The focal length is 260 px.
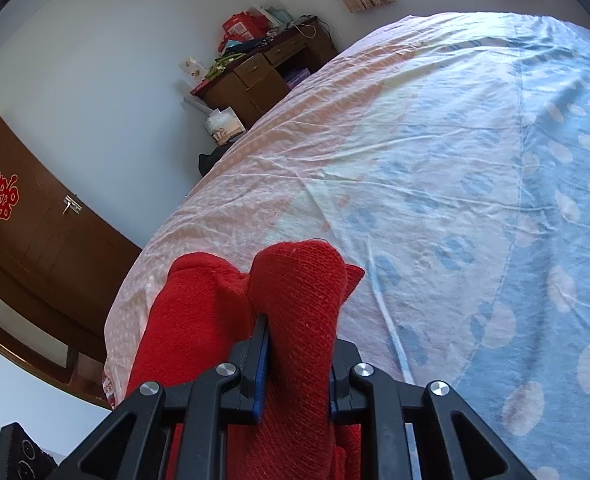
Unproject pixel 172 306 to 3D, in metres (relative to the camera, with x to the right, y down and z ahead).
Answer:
(-0.106, 0.057, 0.198)

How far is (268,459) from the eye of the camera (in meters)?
0.07

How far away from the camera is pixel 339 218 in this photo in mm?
222

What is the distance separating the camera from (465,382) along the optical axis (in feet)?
0.31

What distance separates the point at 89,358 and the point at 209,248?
2.13m

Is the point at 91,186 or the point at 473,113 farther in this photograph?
the point at 91,186

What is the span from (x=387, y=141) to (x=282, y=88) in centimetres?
169.3

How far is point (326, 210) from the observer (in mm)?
238

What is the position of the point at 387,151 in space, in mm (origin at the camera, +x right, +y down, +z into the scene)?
(97, -93, 244)

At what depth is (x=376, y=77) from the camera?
0.37 m

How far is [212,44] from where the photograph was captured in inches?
66.25

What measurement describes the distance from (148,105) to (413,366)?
2142 millimetres

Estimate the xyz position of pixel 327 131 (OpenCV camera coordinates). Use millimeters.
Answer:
(46, -154, 337)

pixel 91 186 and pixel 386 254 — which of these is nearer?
pixel 386 254

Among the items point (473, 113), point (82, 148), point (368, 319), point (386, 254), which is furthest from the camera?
point (82, 148)

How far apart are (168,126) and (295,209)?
1.93 metres

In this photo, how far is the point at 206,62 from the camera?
1706mm

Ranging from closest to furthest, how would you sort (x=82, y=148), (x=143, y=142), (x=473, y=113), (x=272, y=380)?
(x=272, y=380) < (x=473, y=113) < (x=82, y=148) < (x=143, y=142)

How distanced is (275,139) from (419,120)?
9.08 inches

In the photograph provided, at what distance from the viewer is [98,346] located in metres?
1.40

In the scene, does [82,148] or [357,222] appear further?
[82,148]

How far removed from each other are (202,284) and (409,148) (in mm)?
238

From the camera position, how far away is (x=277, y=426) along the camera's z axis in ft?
0.24
